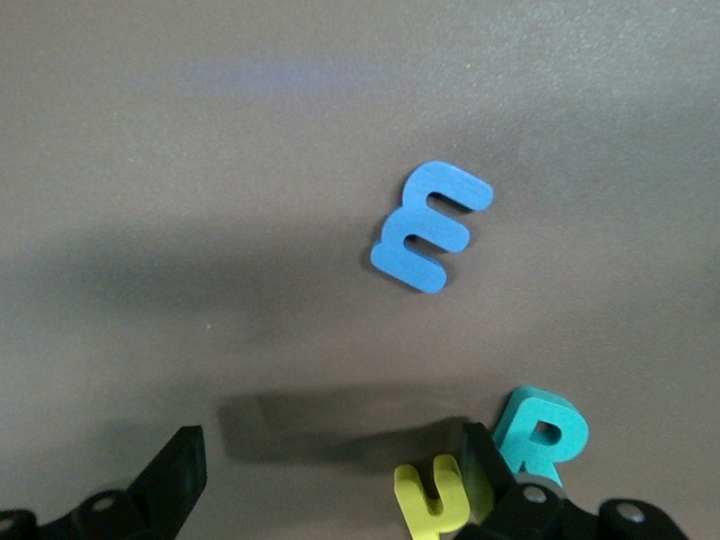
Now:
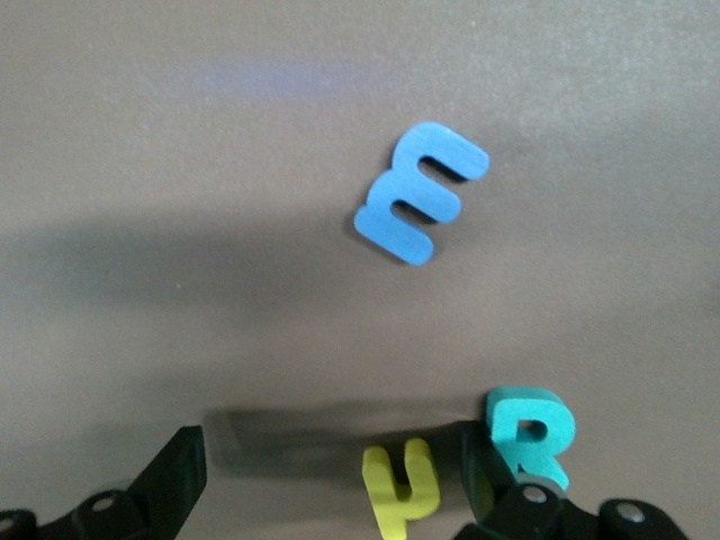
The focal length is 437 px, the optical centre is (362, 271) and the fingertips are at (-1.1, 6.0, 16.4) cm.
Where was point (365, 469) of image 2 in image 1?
[396, 485]
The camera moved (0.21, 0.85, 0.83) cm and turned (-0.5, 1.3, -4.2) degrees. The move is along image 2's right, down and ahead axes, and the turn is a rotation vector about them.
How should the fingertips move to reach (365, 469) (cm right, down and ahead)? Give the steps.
In image 1: (396, 485)
Lens distortion: small
Without the rotation = (396, 485) rotated by (0.5, -1.3, 4.2) degrees = (370, 482)
Parallax in y = 482 - 469 = 13 px
Pixels from centre = 482 - 271 = 211 px
Depth = (focal length × move down - pixels from centre × move ahead) / parallax = (437 × 0.85 - 211 × 0.83) / 13 = (371.45 - 175.13) / 13 = 196.32 / 13 = 15.1 cm
Right of the camera = (x - centre x) × depth / focal length = (365 - 362) × 15.1 / 437 = 0.1 cm
Down from the camera = (y - centre y) × depth / focal length = (469 - 271) × 15.1 / 437 = 6.8 cm
From the fingertips = (right, down, depth) - fingertips = (0.1, 6.8, 15.1) - (-1.1, 6.0, 16.4) = (1.2, 0.8, -1.3) cm
Between the fingers? yes
